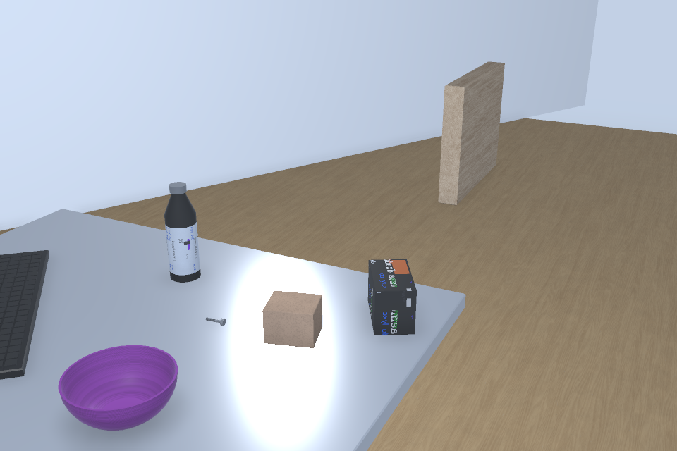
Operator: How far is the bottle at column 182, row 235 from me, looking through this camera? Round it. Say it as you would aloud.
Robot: Four feet
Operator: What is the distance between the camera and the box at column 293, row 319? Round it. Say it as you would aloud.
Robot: Four feet
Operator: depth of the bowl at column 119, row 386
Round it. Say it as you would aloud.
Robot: Three feet
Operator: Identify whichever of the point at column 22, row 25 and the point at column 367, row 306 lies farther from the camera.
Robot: The point at column 22, row 25
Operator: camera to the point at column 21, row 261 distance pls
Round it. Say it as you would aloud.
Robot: Four feet
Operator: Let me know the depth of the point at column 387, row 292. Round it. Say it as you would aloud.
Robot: Four feet
